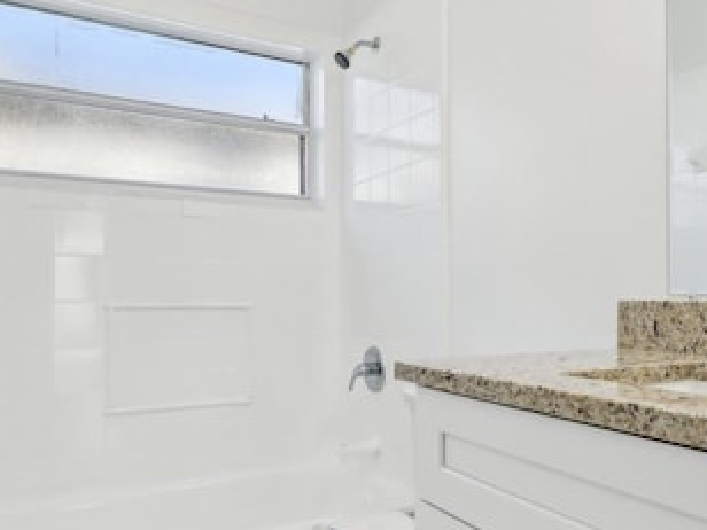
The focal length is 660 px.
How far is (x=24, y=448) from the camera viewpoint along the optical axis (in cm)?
235

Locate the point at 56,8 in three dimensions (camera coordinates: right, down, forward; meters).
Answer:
(-0.97, -0.87, 2.54)

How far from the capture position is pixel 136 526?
2384 millimetres

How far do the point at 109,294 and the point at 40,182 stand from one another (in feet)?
1.39

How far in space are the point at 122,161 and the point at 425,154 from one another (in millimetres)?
1170

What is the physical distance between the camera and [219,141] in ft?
9.05

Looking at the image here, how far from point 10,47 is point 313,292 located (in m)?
1.31

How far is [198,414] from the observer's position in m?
2.55

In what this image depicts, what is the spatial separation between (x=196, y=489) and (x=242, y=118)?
143cm

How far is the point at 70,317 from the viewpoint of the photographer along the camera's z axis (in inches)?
95.4

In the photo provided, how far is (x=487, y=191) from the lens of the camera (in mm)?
1776

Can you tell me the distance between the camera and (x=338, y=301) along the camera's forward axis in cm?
278

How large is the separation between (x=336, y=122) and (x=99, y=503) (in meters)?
1.65

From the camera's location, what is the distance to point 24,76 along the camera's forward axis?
99.4 inches

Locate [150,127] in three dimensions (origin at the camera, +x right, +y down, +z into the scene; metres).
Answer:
(-0.72, -0.50, 2.66)

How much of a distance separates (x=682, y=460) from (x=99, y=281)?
2.22m

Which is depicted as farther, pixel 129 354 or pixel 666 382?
pixel 129 354

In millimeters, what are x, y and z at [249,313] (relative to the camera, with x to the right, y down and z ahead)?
(-379, 193, 2659)

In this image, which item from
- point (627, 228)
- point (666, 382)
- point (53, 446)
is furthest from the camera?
point (53, 446)

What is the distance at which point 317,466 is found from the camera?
8.67 ft

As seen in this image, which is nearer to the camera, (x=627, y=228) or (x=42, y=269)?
(x=627, y=228)

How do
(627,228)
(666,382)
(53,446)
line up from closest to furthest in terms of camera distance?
(666,382)
(627,228)
(53,446)

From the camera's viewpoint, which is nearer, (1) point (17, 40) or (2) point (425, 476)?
(2) point (425, 476)
